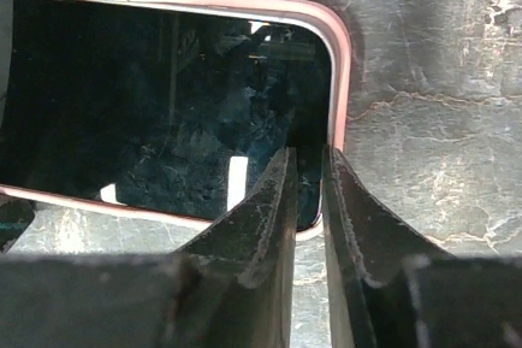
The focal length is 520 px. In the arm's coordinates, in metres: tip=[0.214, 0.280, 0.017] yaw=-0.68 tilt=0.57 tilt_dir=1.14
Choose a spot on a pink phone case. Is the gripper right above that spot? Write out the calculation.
Pink phone case: at (306, 13)
Spot straight below the gripper: (313, 151)
Error right in the picture ≈ -0.002 m
Error up in the picture ≈ 0.041 m
Picture right, in the arm's axes = (cos(yaw), sin(yaw)) = (cos(-0.68), sin(-0.68)) = (0.778, -0.629)
Picture up, in the arm's axes = (-sin(yaw), cos(yaw)) = (0.629, 0.778)
Move = error right * picture right + error up * picture up = -0.002 * (0.778, -0.629) + 0.041 * (0.629, 0.778) = (0.024, 0.033) m
New position = tip + move = (0.214, 0.280) + (0.024, 0.033) = (0.238, 0.313) m
Distance to move = sqrt(0.024^2 + 0.033^2) = 0.041 m
Lined up (within 0.02 m)? 0.041 >= 0.02, so no
